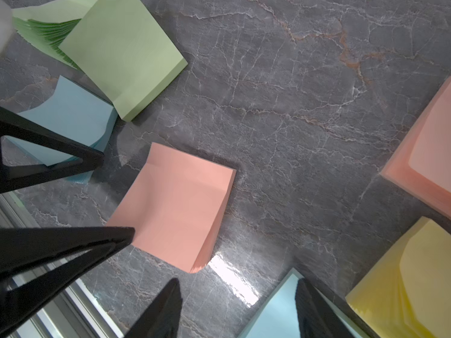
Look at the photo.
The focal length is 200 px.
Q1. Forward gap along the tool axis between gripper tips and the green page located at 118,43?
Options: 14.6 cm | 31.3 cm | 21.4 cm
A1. 14.6 cm

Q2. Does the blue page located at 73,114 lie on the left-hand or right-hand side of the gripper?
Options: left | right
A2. left

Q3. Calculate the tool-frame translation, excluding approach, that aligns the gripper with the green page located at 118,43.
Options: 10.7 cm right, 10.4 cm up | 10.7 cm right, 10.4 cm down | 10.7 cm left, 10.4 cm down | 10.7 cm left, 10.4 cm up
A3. 10.7 cm left, 10.4 cm up

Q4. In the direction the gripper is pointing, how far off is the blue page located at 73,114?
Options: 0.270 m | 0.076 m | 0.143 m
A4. 0.143 m

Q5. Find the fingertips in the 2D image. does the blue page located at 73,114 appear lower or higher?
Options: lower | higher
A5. higher

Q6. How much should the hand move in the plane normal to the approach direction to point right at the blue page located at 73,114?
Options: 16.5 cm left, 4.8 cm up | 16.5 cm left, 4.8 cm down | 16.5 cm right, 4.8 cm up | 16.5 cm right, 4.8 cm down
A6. 16.5 cm left, 4.8 cm up

